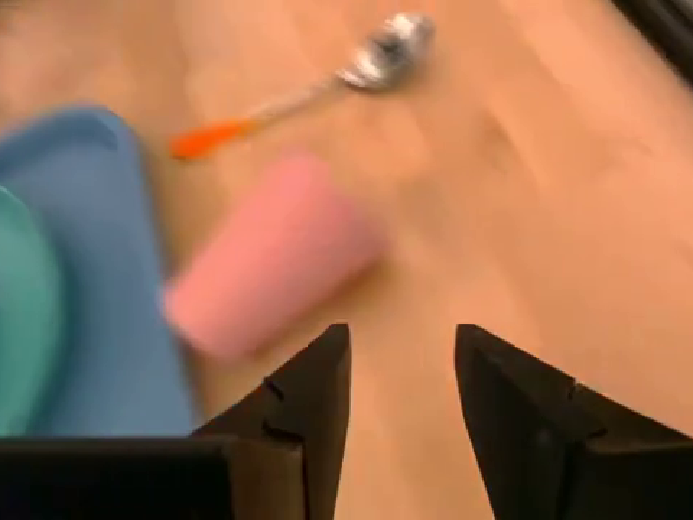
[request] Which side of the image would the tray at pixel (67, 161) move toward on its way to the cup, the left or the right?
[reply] right
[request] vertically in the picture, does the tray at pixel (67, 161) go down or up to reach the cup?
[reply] down
